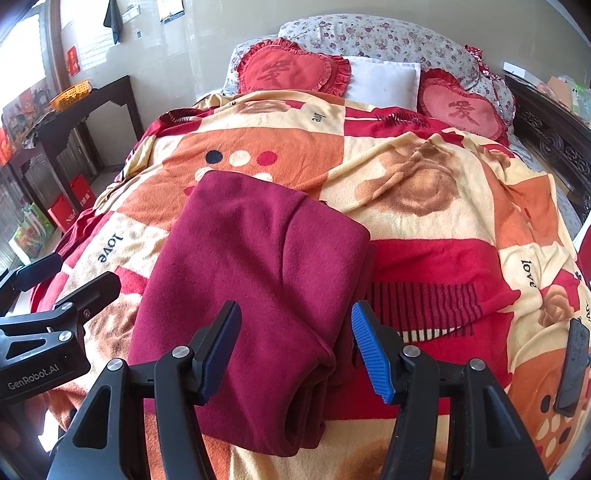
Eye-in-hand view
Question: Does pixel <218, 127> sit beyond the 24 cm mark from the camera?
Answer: Yes.

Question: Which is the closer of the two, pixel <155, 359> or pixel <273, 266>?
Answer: Pixel <155, 359>.

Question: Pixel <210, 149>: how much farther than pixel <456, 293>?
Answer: 16.3 cm.

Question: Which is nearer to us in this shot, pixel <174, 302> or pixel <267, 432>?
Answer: Pixel <267, 432>.

